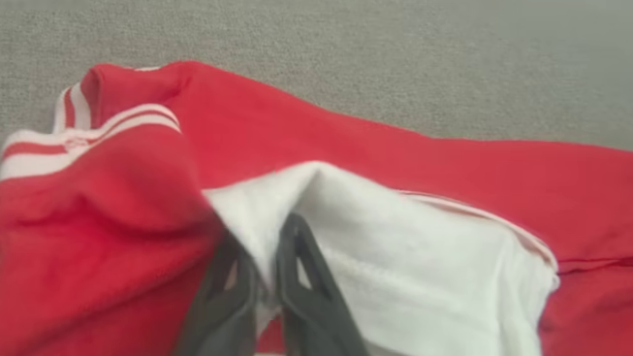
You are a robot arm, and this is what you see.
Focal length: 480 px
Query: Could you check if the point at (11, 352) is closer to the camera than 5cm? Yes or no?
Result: no
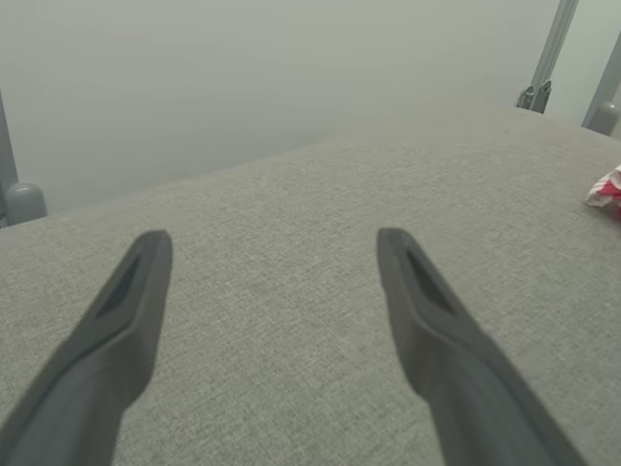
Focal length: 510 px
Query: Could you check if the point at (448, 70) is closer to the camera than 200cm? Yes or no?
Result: yes
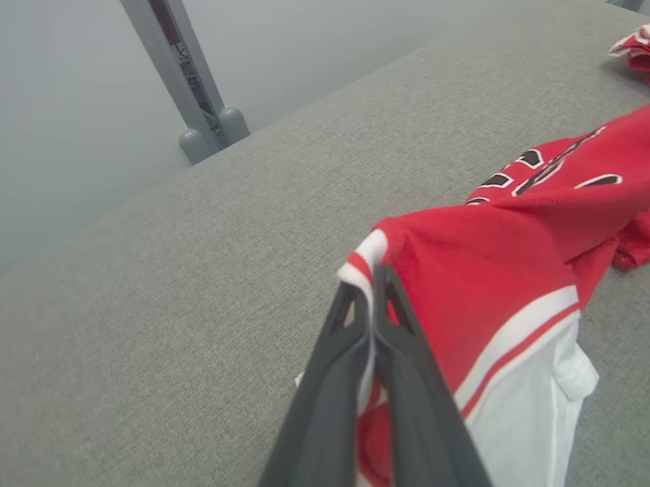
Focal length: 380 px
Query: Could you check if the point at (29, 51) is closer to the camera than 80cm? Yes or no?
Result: yes
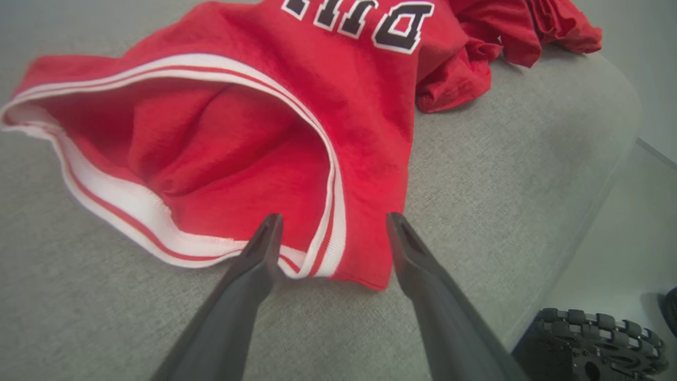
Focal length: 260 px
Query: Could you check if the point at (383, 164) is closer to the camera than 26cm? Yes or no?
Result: yes
